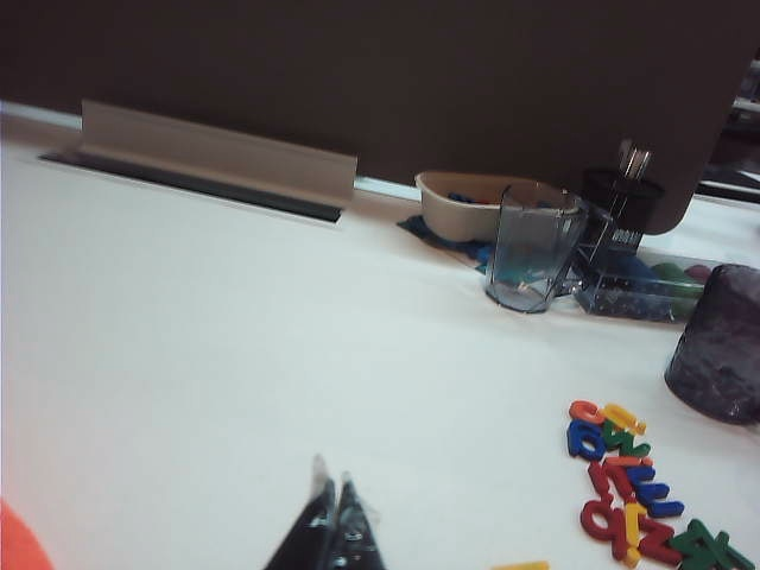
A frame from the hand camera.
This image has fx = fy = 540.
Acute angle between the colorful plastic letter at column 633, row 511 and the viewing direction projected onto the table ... 27°
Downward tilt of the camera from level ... 28°
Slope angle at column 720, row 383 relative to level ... 86°
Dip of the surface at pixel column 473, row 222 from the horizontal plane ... 69°
